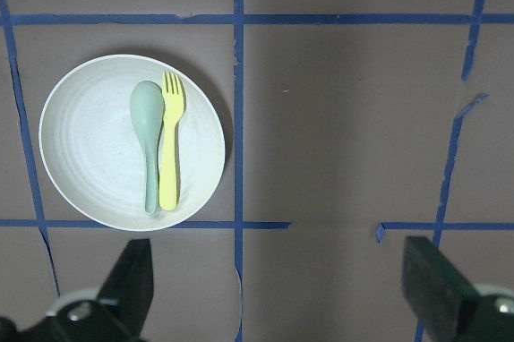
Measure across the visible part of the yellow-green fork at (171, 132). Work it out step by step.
Physical span ≈ 15.5 cm
Opposite edges: (169, 210), (173, 73)
Apparent span = √((173 − 169)² + (210 − 73)²) = 137 px
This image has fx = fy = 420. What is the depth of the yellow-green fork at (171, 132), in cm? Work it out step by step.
Depth = focal length × physical span ÷ apparent span = 420 × 15.5 ÷ 137 = 47.5 cm
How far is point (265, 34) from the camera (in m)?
0.429
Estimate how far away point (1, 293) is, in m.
0.544
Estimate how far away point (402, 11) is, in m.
0.419
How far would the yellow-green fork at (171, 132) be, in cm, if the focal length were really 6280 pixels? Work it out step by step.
Depth = focal length × physical span ÷ apparent span = 6280 × 15.5 ÷ 137 = 710.5 cm
